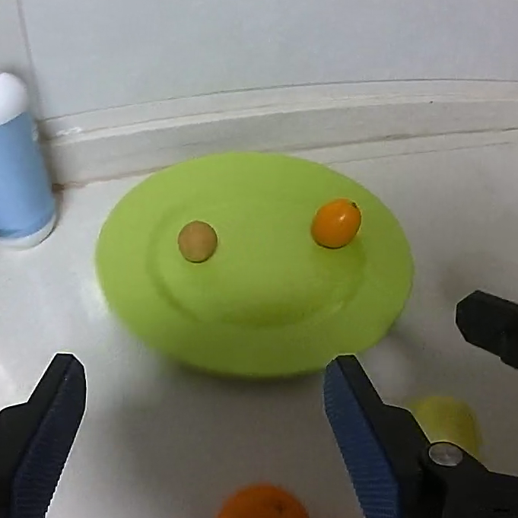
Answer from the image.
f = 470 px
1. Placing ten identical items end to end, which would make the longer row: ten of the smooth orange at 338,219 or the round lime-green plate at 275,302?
The round lime-green plate.
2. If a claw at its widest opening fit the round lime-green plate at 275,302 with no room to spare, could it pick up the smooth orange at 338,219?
Yes.
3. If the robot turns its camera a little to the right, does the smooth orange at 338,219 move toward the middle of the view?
Yes.
